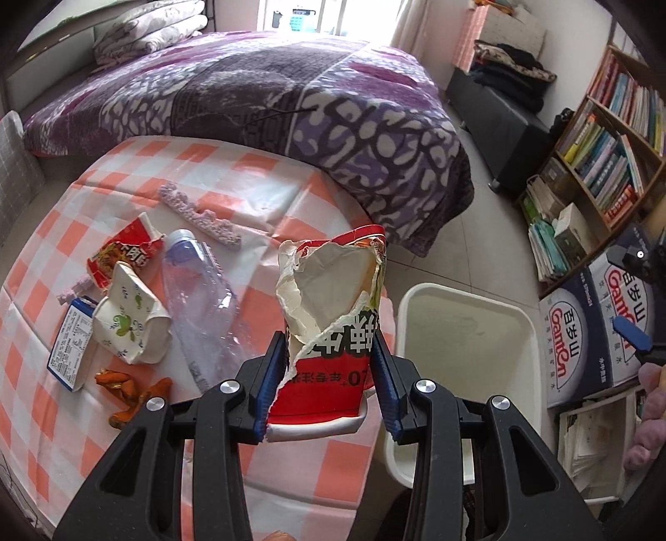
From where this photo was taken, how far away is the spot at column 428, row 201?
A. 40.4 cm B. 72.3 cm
A. 40.4 cm
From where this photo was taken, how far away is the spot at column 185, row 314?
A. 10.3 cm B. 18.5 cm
B. 18.5 cm
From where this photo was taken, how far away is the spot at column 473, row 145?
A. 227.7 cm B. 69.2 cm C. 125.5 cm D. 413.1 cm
C. 125.5 cm
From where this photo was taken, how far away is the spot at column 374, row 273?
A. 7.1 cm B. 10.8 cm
B. 10.8 cm
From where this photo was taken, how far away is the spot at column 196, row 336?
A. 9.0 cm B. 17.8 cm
B. 17.8 cm
